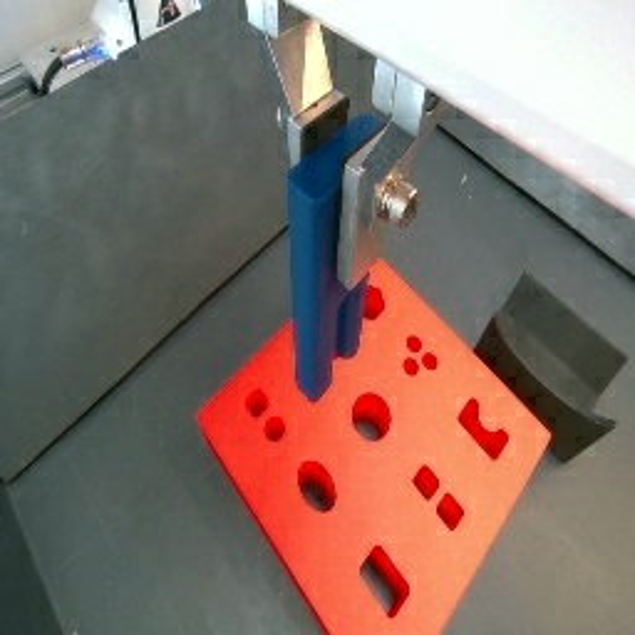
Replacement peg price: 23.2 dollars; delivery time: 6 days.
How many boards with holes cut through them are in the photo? Just one
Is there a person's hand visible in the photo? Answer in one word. No
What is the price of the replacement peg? 23.2 dollars
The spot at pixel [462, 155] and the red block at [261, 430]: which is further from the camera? the spot at pixel [462, 155]
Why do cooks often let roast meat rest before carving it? Resting helps the meat hold on to its juices when it is cut.
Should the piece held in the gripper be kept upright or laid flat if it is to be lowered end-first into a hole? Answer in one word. Upright
